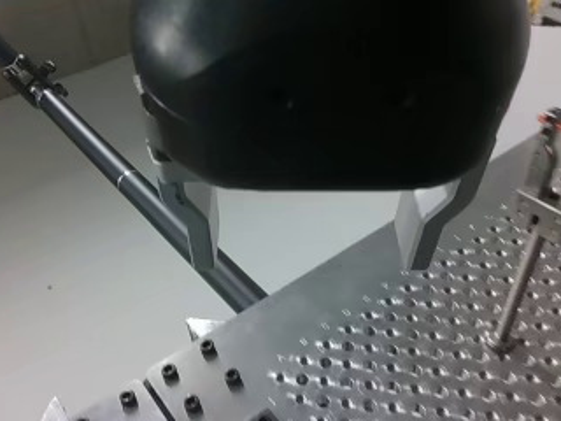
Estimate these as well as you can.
Which one is closer to the lens, the dark rod located at (86, 149) or the surface at (242, 218), in this image?
A. the dark rod located at (86, 149)
B. the surface at (242, 218)

A.

Camera-to-clip post located at (542, 211) range?
A. 0.44 m
B. 0.17 m
C. 0.28 m
D. 0.71 m

C.

Not the pixel distance, the real one: how far is the dark rod located at (86, 149) from the clip post located at (542, 211)?
A. 0.98 m
B. 1.90 m
C. 3.68 m
D. 0.51 m

D.

How far away from the viewer does the surface at (384, 342) sit?
A. 0.36 m
B. 0.63 m

A.

How much is the distance from the surface at (118, 313) to the surface at (242, 218)?
A. 0.43 m
B. 0.23 m
C. 0.07 m
D. 0.12 m

A.

